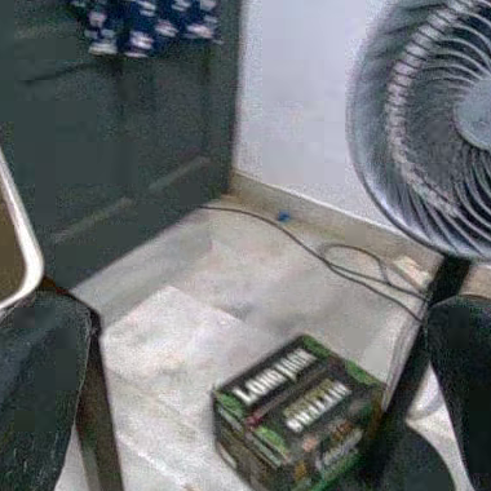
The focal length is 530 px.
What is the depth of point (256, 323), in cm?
117.6
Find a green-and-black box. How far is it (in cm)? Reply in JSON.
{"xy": [296, 419], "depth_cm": 81.2}
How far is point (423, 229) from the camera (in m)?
0.478
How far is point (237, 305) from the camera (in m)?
1.219
